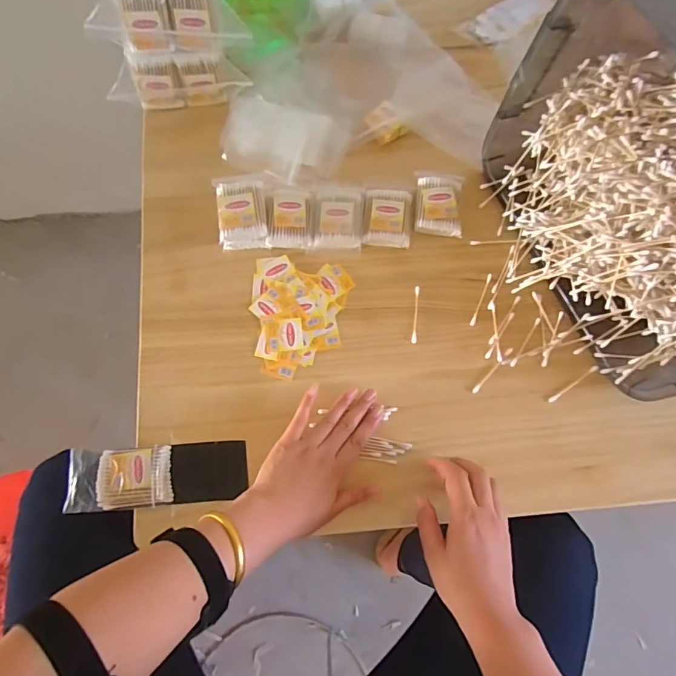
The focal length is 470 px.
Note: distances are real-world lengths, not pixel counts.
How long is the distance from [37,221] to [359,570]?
1044mm

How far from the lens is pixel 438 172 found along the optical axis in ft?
2.01

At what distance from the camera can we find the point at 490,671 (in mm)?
352

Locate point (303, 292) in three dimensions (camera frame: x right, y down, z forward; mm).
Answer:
(-42, -54, 563)

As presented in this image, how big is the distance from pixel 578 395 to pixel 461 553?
234 millimetres

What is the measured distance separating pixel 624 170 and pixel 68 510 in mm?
653

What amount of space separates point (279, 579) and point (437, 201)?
74.6 cm

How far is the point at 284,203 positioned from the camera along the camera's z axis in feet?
1.91

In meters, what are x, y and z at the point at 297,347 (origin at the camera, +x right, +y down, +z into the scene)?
(-0.047, 0.012, 0.541)

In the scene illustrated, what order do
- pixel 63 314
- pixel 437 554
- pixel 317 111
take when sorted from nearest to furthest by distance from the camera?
pixel 437 554
pixel 317 111
pixel 63 314

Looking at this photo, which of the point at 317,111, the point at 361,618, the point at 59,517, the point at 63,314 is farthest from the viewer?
the point at 63,314

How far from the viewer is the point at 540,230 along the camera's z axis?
1.816 feet

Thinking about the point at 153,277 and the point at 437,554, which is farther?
the point at 153,277

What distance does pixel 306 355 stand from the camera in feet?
1.77

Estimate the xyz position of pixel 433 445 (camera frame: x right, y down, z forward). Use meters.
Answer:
(0.103, 0.117, 0.509)

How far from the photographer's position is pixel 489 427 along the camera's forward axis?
517mm

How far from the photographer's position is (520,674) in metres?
0.34

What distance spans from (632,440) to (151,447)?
1.693 ft

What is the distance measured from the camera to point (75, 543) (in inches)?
18.07

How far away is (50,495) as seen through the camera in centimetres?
47.7

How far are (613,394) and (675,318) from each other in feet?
0.31

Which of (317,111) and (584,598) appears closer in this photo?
(584,598)
